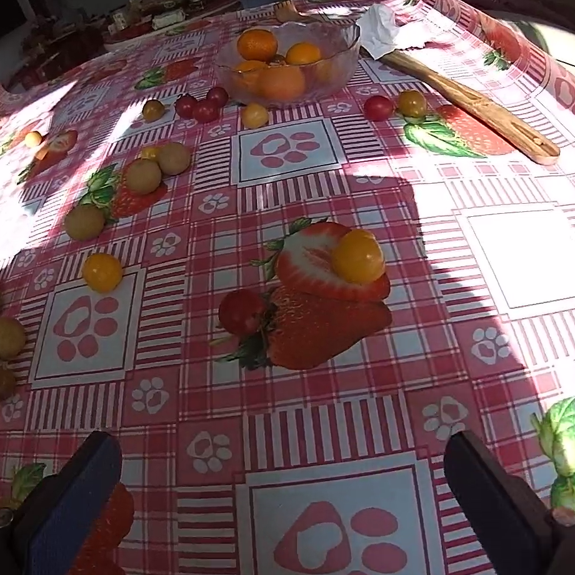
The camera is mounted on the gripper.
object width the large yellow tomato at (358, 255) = 2.3 centimeters
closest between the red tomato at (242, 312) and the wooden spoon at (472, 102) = the red tomato
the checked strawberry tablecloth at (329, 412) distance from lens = 15.0 centimeters
